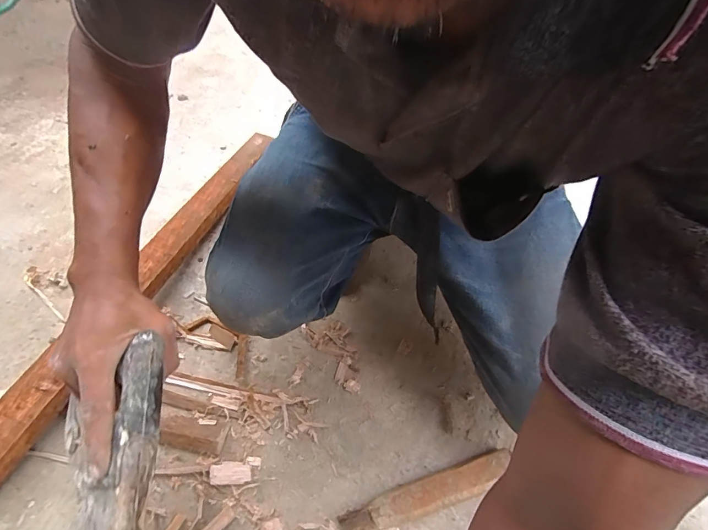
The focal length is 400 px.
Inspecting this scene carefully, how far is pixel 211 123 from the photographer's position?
1055 millimetres

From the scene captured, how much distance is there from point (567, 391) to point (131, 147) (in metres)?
0.369

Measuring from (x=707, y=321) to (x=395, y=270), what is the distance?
0.581 meters

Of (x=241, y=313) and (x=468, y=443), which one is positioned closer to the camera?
(x=241, y=313)

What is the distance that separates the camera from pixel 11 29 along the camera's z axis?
1424mm

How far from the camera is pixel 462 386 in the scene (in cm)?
57.5

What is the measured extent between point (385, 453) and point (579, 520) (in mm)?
368

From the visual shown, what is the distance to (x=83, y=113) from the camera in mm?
334

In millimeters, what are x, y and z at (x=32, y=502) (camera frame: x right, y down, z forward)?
(-362, 268, 416)

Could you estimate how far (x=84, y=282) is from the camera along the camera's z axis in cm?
31.9

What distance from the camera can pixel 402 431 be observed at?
528 mm

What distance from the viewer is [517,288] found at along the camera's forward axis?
1.350 ft

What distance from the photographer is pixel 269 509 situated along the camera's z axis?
456mm

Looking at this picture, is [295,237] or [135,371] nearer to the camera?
[135,371]

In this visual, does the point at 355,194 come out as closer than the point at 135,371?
No

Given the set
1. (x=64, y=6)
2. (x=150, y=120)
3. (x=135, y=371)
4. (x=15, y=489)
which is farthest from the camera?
(x=64, y=6)

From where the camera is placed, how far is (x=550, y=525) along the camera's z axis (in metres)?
0.180

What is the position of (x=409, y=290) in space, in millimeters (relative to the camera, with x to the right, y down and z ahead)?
(95, 46, 698)

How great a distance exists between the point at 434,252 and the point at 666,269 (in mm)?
291

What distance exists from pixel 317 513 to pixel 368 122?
438 millimetres

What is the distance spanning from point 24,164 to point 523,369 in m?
1.111

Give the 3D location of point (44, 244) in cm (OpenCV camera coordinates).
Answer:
(-58.3, -3.7, 71.5)

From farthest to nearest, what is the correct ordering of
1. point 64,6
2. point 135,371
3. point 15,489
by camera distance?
point 64,6, point 15,489, point 135,371
